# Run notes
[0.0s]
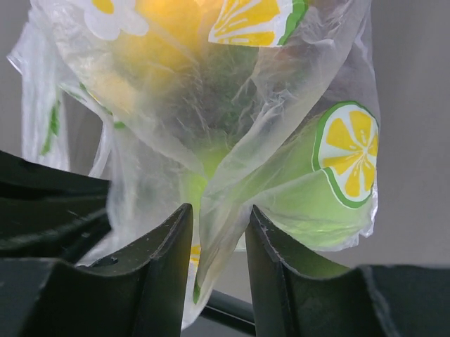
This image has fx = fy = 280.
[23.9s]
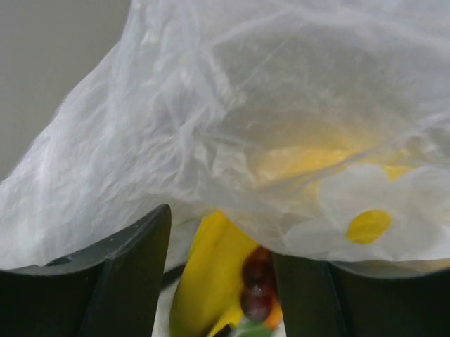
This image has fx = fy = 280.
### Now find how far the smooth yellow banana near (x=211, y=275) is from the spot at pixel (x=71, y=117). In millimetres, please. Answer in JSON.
{"estimate_mm": 159}

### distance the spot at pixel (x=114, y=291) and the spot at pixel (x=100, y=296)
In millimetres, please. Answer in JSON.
{"estimate_mm": 9}

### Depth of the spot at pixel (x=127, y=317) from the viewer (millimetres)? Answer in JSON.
{"estimate_mm": 82}

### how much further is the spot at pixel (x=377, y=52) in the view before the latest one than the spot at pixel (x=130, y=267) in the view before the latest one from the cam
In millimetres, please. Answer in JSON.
{"estimate_mm": 179}

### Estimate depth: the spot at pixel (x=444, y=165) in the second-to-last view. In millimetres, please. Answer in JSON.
{"estimate_mm": 260}

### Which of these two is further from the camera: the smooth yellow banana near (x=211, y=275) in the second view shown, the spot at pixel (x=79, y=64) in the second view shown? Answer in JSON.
{"estimate": "spot at pixel (x=79, y=64) in the second view shown"}

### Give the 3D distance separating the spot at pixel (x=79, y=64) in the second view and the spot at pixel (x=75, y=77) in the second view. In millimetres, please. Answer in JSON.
{"estimate_mm": 10}

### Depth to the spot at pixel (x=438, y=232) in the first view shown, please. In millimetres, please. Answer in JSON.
{"estimate_mm": 274}

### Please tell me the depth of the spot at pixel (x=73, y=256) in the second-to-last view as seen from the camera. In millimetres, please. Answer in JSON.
{"estimate_mm": 154}

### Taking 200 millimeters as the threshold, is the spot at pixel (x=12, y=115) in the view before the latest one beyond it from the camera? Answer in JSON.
{"estimate": true}

